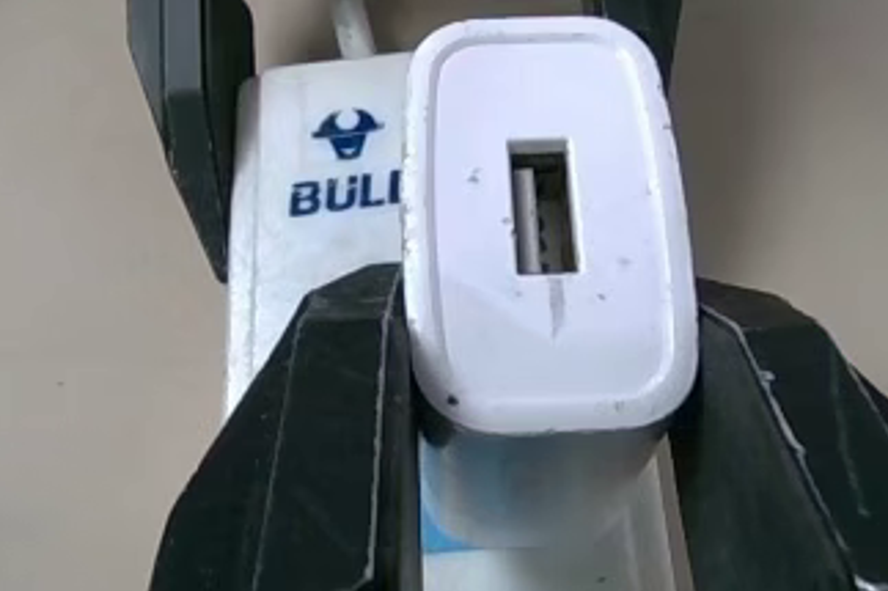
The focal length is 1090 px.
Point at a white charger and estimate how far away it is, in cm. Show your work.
Location: (545, 215)
Opposite edges: (404, 293), (691, 264)
Apparent span = √((691 − 404)² + (293 − 264)²) = 288 px
True span ≈ 2.3 cm
Depth = focal length × true span / apparent span = 1090 × 2.3 / 288 = 8.7 cm
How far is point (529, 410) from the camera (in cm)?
8.0
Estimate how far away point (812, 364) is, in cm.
7.7
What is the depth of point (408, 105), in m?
0.093
